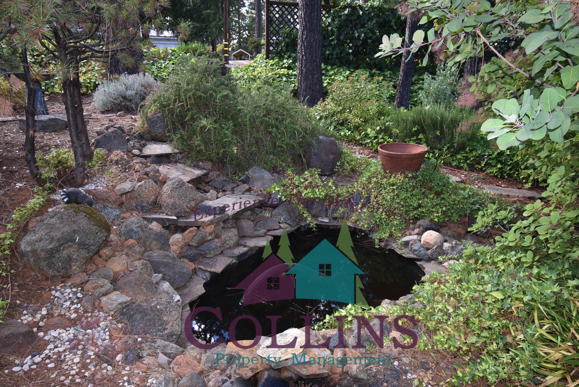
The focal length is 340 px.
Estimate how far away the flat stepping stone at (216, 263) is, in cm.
278.5
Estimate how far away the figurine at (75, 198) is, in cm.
320.0
